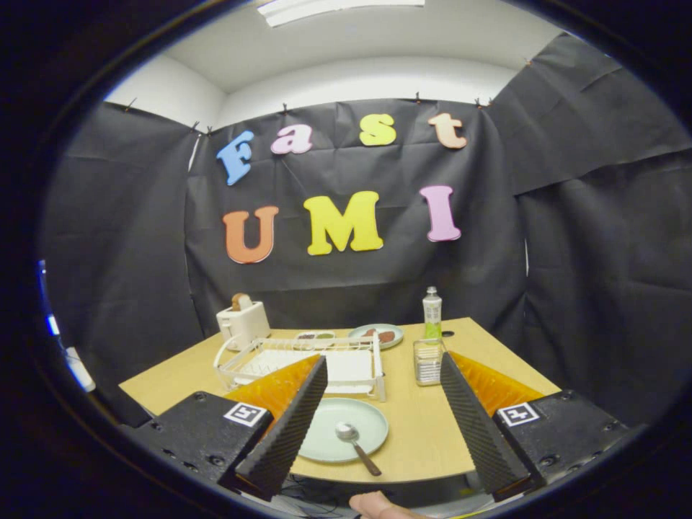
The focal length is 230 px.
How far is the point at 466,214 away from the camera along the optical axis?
0.957 meters

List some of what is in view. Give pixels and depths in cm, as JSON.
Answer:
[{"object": "wooden worktop", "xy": [423, 432], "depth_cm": 26.8}]

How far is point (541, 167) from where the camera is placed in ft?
2.143

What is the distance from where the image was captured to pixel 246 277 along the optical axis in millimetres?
1073

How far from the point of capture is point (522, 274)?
34.09 inches

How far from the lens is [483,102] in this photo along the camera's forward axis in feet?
3.037

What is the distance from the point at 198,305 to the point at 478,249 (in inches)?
58.75

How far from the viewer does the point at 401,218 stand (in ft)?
3.303

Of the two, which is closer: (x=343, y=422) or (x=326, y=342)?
(x=343, y=422)

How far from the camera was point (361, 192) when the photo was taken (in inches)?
40.76

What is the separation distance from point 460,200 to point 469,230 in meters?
0.166

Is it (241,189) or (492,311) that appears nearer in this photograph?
(492,311)

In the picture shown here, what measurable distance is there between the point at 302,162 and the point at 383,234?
0.592 metres

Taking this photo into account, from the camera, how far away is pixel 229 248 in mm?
1081

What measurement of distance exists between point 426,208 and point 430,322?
0.600m

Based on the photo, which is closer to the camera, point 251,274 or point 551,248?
point 551,248

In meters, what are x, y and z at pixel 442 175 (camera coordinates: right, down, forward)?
(0.447, -0.470, 0.978)

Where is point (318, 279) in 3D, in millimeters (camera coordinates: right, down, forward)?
(-123, 101, 1043)
